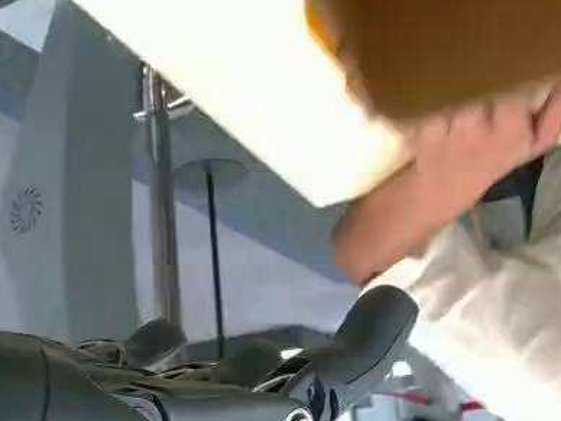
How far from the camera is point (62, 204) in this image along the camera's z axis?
1.093 m

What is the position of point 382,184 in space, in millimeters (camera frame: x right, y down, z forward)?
(94, -24, 596)

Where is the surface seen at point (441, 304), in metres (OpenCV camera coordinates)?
(0.161, 0.095, 0.643)

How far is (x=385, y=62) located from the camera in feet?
0.661

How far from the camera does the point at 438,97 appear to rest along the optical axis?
191mm

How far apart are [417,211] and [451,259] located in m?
0.102

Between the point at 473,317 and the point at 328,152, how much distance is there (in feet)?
0.790

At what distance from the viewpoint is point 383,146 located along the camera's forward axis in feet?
1.744

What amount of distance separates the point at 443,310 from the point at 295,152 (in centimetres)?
24.6

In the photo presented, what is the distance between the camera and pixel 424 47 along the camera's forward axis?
198 mm

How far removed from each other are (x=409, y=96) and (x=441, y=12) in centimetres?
2.9

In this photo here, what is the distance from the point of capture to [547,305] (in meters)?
0.634

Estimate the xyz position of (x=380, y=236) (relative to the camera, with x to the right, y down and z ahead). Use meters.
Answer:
(0.094, 0.025, 0.604)

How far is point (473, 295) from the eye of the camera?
2.097ft

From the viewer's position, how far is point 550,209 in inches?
27.83

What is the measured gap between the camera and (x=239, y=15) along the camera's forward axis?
0.348m
